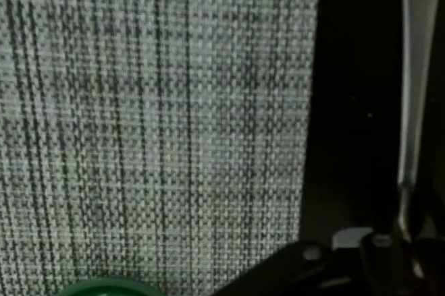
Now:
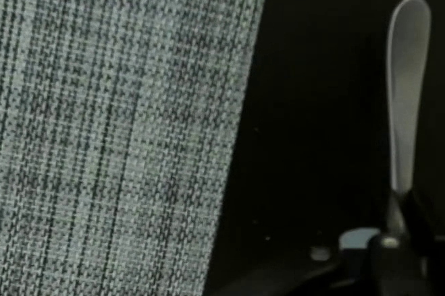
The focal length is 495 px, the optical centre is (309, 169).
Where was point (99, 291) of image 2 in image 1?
[189, 198]
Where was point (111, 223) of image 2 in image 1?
[186, 122]
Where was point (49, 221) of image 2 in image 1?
[116, 128]
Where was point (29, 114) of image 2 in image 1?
[59, 1]
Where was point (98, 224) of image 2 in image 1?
[171, 124]
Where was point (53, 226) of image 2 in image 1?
[121, 134]
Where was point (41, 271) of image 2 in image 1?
[121, 184]
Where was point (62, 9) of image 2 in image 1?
out of view
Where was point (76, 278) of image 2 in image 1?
[160, 187]
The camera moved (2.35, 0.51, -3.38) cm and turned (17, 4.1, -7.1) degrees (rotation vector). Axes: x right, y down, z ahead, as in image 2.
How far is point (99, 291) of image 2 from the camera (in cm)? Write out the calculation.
In image 1: (189, 198)
Lens distortion: small
With the camera's turn undone = (189, 198) rotated by (-17, -4.1, 7.1) degrees = (130, 335)
Shift in y = 335 - 291 = 44 px
Pixels from centre = 335 - 169 = 166 px
Depth = (focal length * move down - pixels from centre * move ahead) / shift = (495 * 0.51 - 166 * (-3.38)) / 44 = (252.45 - (-561.08)) / 44 = 813.53 / 44 = 18.5 cm
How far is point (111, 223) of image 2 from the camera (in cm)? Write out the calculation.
In image 1: (186, 122)
Lens distortion: small
With the camera's turn undone = (186, 122) rotated by (-17, -4.1, 7.1) degrees = (144, 253)
Shift in x = 144 - 111 = 33 px
Pixels from centre = 144 - 309 = -165 px
Depth = (focal length * move right - pixels from centre * move ahead) / shift = (495 * 2.35 - (-165) * (-3.38)) / 33 = (1163.25 - 557.7) / 33 = 605.55 / 33 = 18.3 cm
